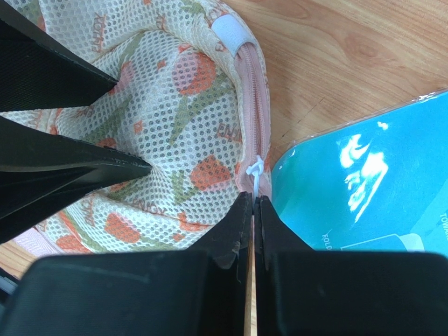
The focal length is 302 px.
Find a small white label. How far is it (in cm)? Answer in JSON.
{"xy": [229, 30], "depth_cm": 15.1}
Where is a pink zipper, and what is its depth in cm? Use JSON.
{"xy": [252, 90], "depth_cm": 14.8}
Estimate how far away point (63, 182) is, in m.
0.126
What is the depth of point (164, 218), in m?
0.162
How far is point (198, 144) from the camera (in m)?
0.155
